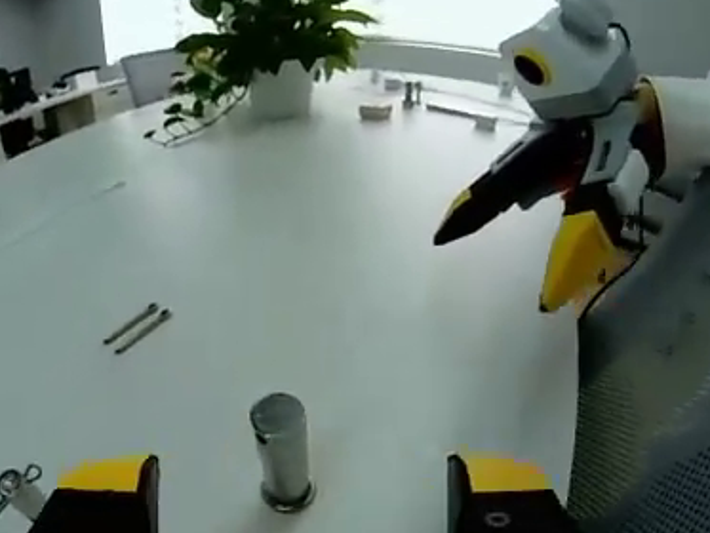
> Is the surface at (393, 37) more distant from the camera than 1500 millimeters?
yes
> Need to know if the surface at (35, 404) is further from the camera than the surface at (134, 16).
no
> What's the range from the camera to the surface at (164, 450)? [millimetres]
177 millimeters
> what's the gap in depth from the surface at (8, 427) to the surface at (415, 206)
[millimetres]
278 millimeters
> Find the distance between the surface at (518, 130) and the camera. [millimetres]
852 millimeters
